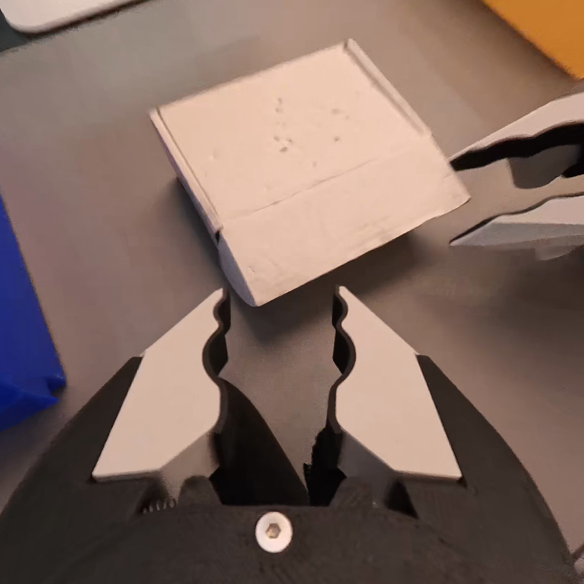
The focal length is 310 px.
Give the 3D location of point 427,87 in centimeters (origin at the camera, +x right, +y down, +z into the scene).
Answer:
(12.8, -19.2, 31.6)

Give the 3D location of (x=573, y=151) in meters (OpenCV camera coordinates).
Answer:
(0.173, -0.086, 0.206)

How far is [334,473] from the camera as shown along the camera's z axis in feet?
0.589

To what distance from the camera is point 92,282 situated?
0.728 ft

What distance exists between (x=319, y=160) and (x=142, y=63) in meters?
0.238

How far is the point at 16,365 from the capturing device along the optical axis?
14.7cm

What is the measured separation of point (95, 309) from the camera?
0.214m

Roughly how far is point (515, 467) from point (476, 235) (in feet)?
0.517

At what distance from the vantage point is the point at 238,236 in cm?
18.2

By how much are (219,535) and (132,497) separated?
0.021 m

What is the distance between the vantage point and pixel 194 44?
0.326 meters

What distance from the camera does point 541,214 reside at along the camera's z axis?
17.2 centimetres

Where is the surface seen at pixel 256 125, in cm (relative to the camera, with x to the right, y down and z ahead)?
(-2.5, -10.8, 21.3)

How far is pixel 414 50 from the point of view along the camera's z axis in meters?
0.336

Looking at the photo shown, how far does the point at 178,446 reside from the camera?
6.4 cm

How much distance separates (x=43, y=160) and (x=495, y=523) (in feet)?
1.170

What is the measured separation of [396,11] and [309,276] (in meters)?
0.353

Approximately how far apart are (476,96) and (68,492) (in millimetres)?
403
